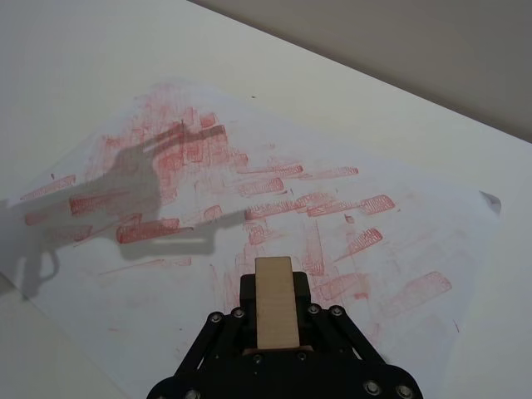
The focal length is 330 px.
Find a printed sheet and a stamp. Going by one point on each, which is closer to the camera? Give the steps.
Printed sheet: at (291, 184), depth ≈ 23.0 cm
Stamp: at (274, 310), depth ≈ 14.1 cm
Compare the depths: 14.1 < 23.0
Closer to the camera: stamp
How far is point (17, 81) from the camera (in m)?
0.326
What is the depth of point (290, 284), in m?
0.149
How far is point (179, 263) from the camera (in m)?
0.200
